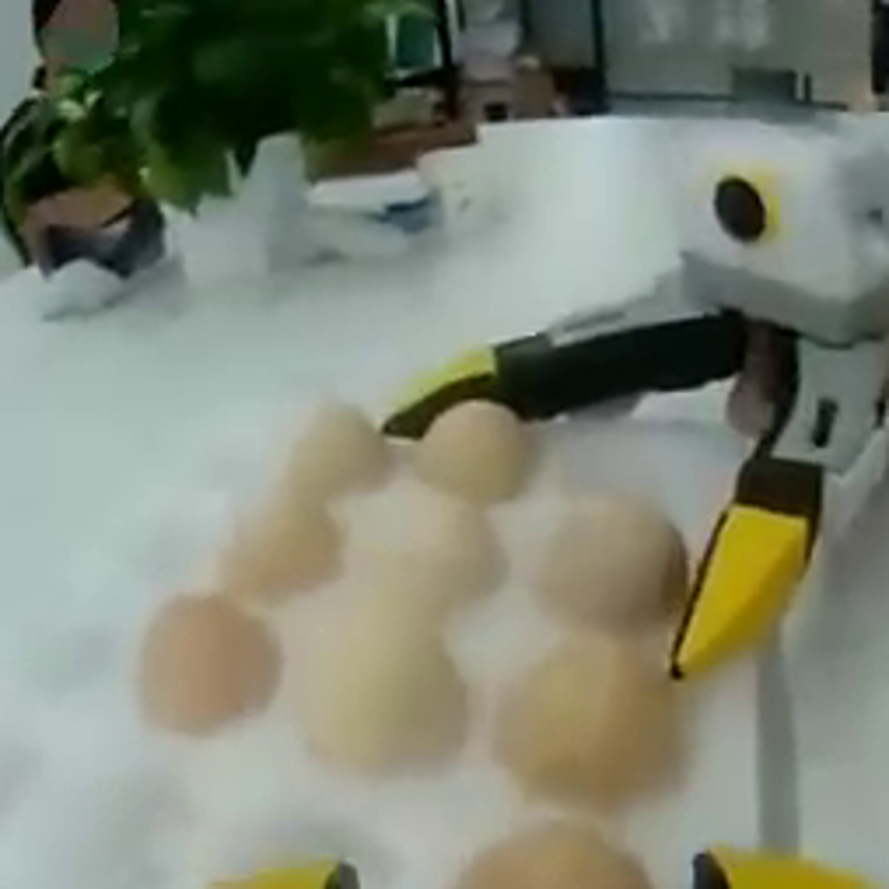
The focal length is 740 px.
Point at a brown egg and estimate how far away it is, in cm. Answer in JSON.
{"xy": [586, 722], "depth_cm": 15.5}
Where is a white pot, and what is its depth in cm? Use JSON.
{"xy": [250, 232], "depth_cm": 62.1}
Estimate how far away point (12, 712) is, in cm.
18.6
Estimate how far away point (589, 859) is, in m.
0.13
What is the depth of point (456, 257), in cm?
61.4
